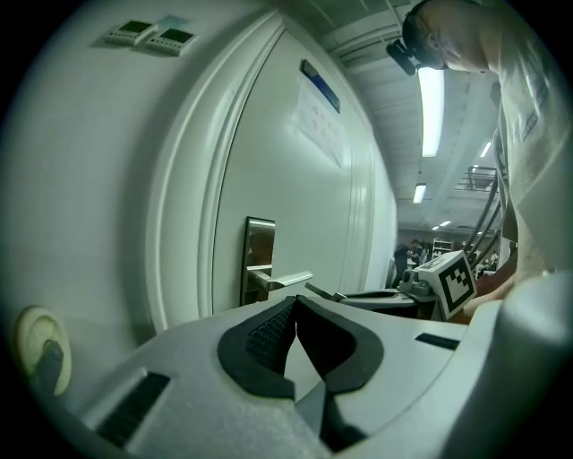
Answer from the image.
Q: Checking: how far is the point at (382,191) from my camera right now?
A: Roughly 1.356 m
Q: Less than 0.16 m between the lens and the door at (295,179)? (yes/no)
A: No
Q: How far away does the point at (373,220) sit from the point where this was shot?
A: Roughly 0.889 m
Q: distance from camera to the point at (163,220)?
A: Roughly 0.144 m
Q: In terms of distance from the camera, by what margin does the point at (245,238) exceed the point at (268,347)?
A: Roughly 0.199 m
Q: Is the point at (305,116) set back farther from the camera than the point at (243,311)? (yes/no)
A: Yes
